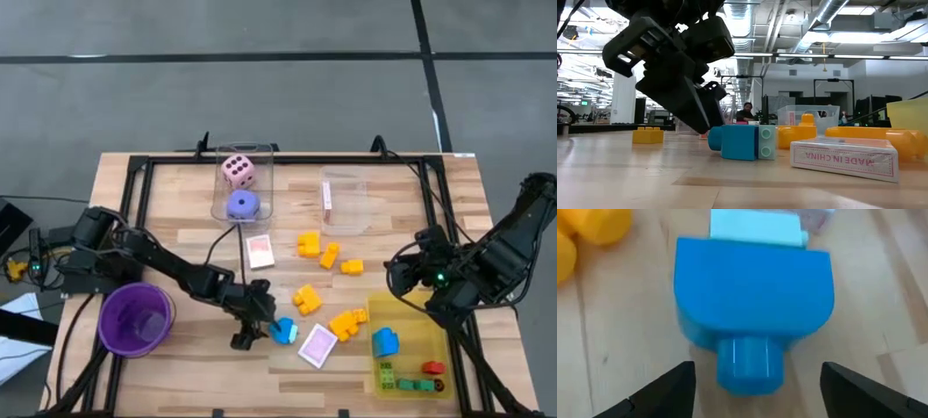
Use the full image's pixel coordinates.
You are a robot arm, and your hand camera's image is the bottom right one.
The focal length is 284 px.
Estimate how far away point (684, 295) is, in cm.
10.3
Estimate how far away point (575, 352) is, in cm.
12.0
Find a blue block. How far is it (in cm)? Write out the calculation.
Location: (752, 298)
Edge pixels: (746, 394), (757, 244)
Size in the image = √((757 − 746)² + (394 − 244)²) = 150 px
Actual size ≈ 5.9 cm
Distance = focal length × actual size / size in the image = 284 × 5.9 / 150 = 11.2 cm
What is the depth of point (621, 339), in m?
0.125
